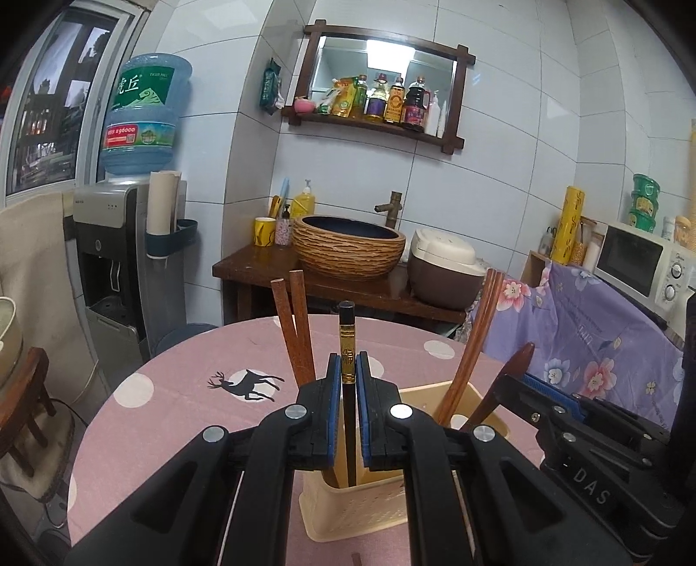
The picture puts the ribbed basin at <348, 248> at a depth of 0.740 m.
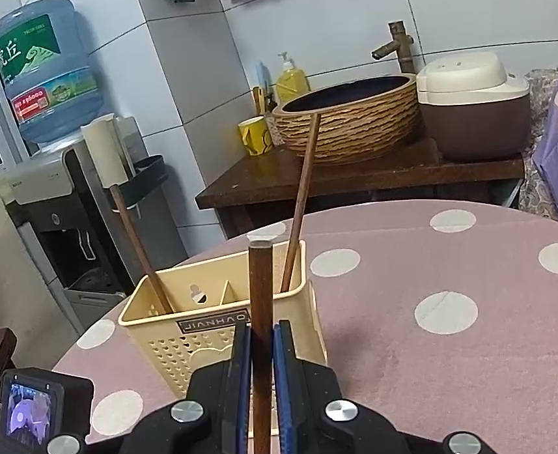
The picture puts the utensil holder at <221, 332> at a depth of 0.270 m.
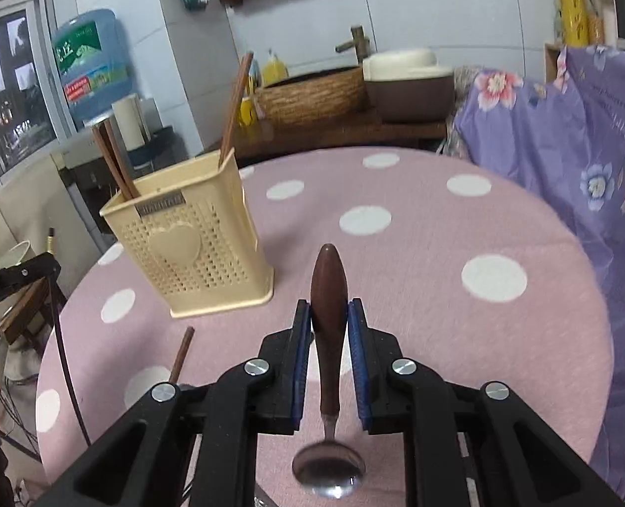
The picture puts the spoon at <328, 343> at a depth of 0.118 m.
